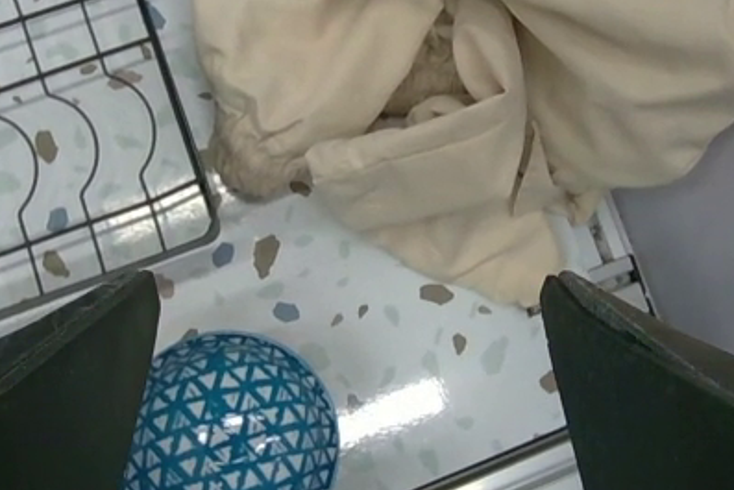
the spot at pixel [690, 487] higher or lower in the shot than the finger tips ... Lower.
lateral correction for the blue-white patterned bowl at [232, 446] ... Left.
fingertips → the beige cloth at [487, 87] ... 235 millimeters.
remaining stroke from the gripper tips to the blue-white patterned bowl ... 47 millimeters.
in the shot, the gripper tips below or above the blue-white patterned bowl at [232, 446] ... Above.
